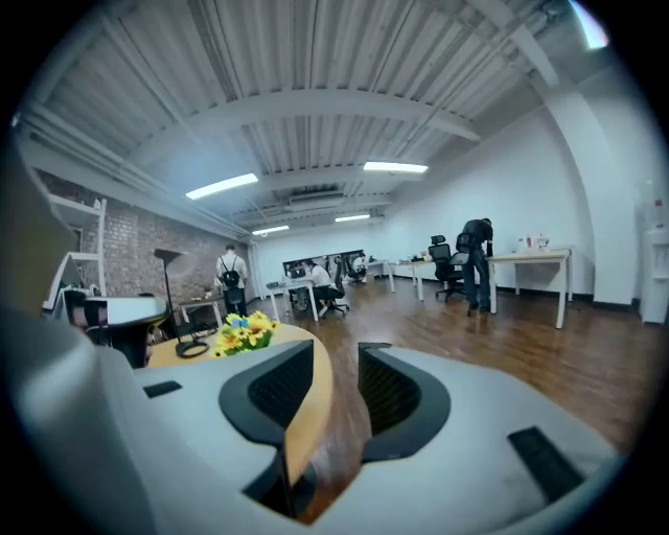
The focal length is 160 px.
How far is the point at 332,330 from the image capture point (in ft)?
7.60

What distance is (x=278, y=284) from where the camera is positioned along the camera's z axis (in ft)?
9.03

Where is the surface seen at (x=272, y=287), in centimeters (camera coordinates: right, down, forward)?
(-110.6, 37.0, 269.4)

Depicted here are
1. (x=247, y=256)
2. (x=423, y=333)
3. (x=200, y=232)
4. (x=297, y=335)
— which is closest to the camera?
(x=297, y=335)

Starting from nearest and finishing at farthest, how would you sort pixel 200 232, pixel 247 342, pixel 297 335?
pixel 247 342 → pixel 297 335 → pixel 200 232

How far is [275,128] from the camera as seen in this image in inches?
67.66

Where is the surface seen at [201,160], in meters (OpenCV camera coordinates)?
(-2.166, -1.734, 1.821)

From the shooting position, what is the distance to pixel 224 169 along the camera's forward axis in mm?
2265

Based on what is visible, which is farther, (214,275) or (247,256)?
(247,256)

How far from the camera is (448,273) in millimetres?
2601

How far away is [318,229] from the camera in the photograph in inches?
218.66

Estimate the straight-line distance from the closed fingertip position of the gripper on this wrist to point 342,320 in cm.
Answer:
273.4

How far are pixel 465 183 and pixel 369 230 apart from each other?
12.001 feet

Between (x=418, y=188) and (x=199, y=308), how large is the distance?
597.3 cm

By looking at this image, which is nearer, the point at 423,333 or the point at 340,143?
the point at 423,333

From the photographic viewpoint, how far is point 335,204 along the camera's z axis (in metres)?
4.38

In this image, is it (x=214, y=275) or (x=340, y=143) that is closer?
(x=340, y=143)

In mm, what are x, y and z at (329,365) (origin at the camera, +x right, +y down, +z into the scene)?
(-12, 248, 363)

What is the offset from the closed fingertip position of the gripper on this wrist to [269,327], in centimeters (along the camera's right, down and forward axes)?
(-14.8, 9.0, 24.0)

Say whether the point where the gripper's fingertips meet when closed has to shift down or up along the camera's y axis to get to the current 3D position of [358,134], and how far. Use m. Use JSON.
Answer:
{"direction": "up", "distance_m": 2.206}

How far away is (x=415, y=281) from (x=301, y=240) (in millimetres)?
3933

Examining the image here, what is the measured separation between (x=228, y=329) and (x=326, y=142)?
9.650 feet

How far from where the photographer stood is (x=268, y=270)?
547.9 centimetres

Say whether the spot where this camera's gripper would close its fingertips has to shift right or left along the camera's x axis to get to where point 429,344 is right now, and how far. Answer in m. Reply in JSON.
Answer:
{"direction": "right", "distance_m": 0.989}

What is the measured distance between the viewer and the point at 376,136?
2.19 m

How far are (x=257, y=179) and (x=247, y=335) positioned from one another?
237.9cm

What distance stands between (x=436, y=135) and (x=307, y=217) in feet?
14.52
